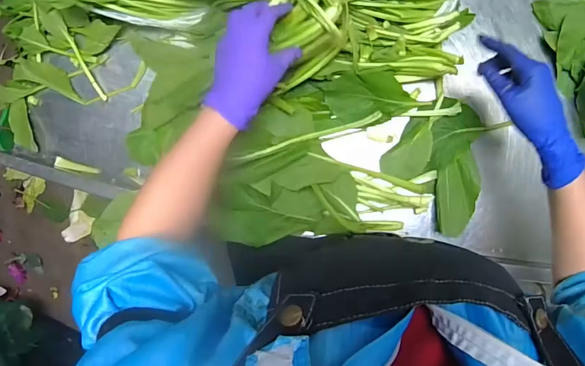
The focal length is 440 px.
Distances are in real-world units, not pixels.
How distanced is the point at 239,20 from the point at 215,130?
0.12 m

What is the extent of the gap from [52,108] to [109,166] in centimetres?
14.2

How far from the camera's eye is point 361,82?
0.54 meters

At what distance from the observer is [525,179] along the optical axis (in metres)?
0.57

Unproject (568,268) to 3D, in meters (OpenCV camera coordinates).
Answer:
(0.292, 0.099, 0.389)

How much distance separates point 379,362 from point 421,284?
0.261 feet

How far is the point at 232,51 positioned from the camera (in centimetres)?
43.2

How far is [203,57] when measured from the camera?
523 millimetres

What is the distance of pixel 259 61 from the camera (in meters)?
0.43

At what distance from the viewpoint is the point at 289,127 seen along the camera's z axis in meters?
0.54

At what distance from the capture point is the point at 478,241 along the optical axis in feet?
1.87

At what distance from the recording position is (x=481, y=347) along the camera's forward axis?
0.743 feet

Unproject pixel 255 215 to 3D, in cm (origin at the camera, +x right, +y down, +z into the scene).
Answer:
(-4.5, 4.1, 54.2)

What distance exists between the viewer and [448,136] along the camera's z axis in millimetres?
558

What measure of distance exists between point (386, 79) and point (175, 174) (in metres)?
0.29

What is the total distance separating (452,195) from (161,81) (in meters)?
0.42

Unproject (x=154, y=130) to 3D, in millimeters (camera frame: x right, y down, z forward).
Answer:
(-193, -72, 590)
